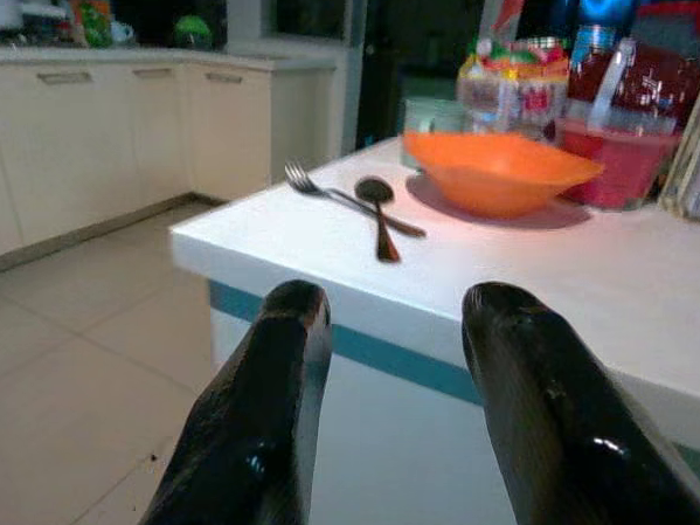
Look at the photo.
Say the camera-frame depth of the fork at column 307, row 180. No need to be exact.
Around 51 cm.
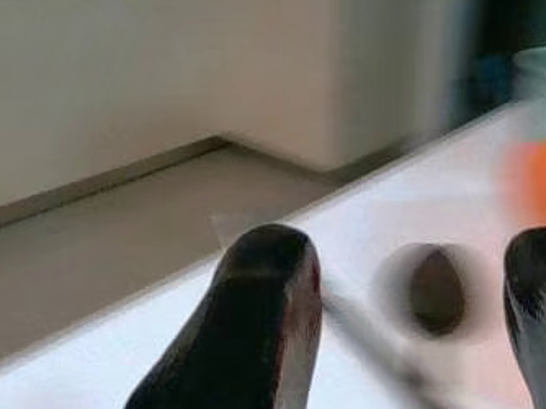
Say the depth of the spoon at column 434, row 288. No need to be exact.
Around 29 cm.
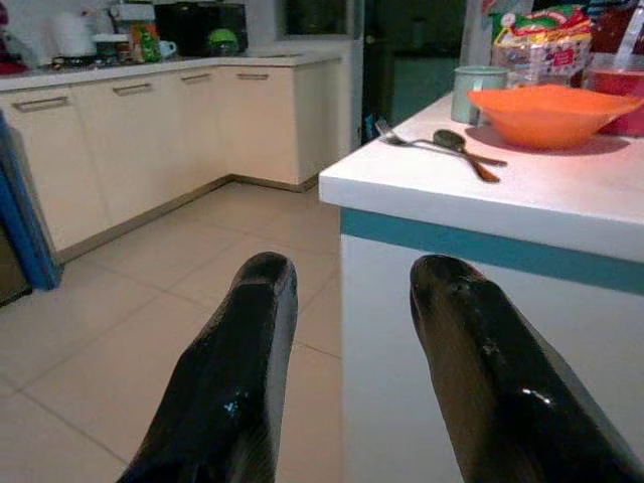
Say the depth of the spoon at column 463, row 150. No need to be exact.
Around 50 cm.
